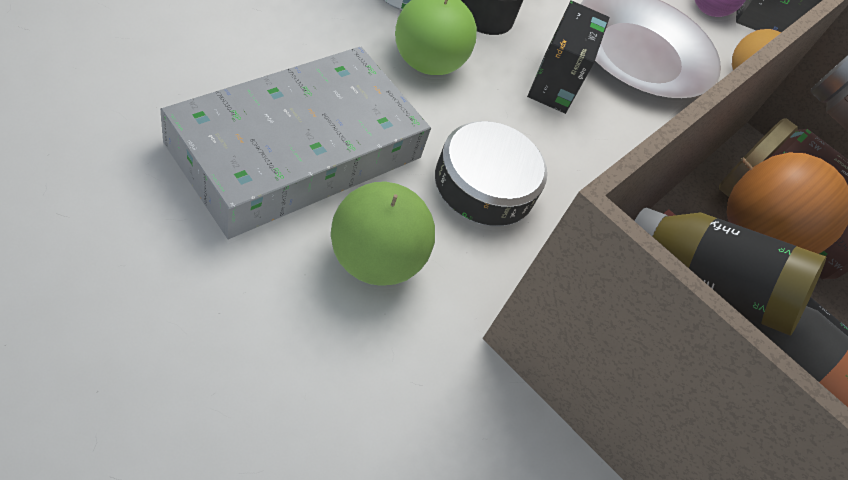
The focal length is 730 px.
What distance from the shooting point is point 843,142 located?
2.165 ft

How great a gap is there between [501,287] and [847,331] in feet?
0.790

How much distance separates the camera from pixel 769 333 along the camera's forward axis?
417 millimetres

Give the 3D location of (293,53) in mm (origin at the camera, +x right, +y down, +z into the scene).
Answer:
(-112, -161, 628)

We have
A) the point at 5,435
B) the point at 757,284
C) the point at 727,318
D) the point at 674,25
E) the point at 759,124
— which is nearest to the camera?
the point at 727,318

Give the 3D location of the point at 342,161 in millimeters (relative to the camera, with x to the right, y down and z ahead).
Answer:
(-59, -56, 524)

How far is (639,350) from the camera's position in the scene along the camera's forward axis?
0.404 m

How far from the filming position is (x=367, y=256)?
47.1 centimetres

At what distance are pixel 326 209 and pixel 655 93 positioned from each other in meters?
0.341

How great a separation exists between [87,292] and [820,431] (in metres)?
0.423

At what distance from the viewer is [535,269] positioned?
1.420 ft

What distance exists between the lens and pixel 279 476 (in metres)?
0.428

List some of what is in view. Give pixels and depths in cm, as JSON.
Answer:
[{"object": "can", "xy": [490, 173], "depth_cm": 55.4}, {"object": "box", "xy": [569, 57], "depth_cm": 61.9}]

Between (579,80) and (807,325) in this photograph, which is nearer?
(807,325)

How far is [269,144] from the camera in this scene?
51.7 centimetres

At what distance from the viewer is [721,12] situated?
787 millimetres

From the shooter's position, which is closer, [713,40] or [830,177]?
[830,177]

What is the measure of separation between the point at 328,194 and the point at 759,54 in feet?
1.032
